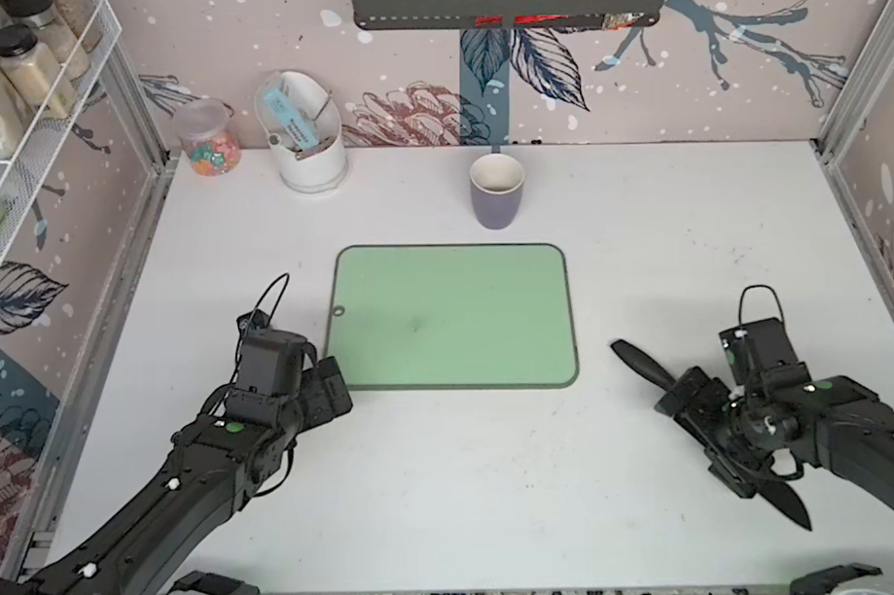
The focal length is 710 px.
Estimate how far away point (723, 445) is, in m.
0.774
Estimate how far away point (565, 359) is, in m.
0.964
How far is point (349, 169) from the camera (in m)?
1.189
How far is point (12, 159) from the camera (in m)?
0.718
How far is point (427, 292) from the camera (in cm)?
103.2
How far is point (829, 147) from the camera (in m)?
1.242
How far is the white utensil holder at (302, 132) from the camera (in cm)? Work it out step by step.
Opposite edges: (294, 71), (309, 193)
True size ≈ 19.7 cm
Size in the image = √((309 − 294)² + (193 − 71)²) = 123 px
Depth = focal length × true size ÷ size in the image = 710 × 19.7 ÷ 123 = 113.7 cm
